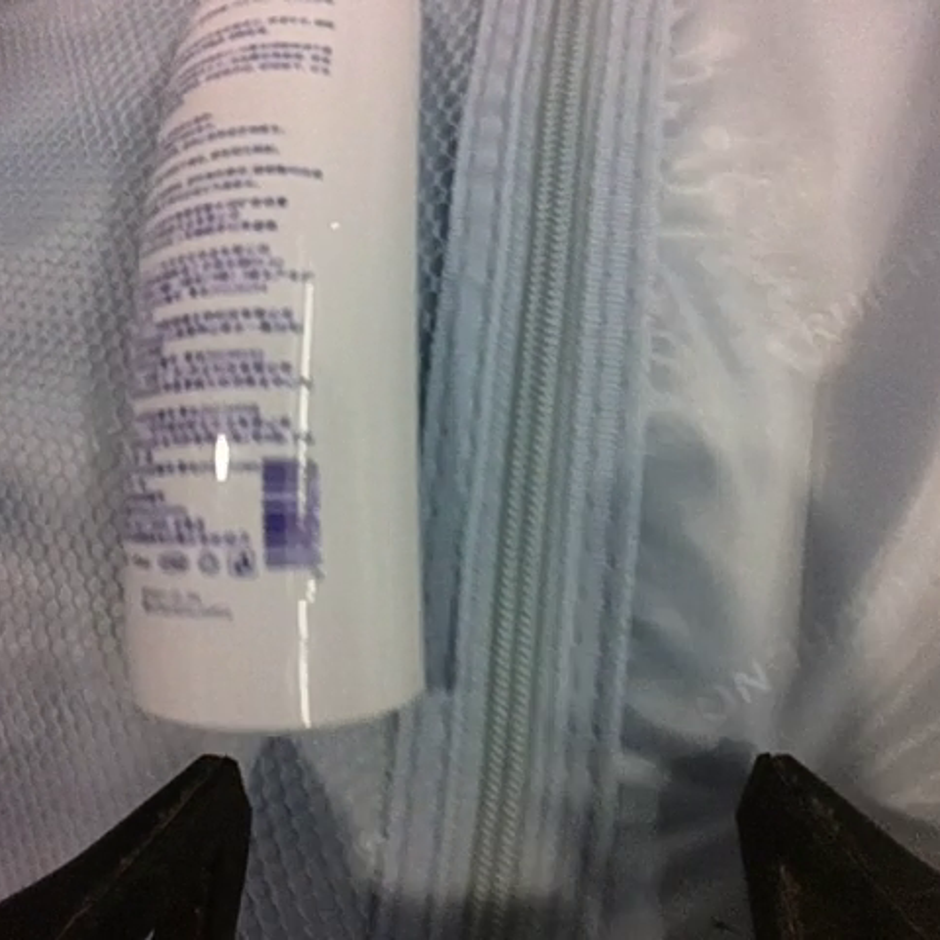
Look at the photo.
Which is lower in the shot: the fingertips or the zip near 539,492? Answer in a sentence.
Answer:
The fingertips are lower in the shot.
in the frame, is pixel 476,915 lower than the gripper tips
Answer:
Yes.
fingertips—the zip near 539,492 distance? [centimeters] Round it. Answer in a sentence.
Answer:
The gap is 5 centimetres.
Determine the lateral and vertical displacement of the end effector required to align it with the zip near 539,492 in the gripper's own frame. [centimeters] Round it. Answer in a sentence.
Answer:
The gripper should go 1 centimetre right and 4 centimetres up.
